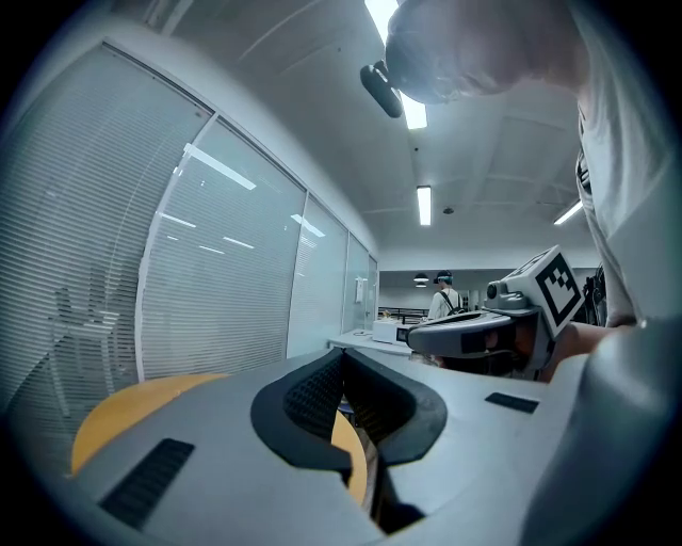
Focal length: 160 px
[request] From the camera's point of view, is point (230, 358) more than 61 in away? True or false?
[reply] False.
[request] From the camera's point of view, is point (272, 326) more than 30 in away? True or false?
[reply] True.
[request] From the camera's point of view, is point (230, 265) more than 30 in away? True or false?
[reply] True.
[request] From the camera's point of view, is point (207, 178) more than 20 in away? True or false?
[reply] True.
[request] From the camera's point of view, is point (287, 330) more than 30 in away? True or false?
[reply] True.
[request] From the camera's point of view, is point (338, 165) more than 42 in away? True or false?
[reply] True.
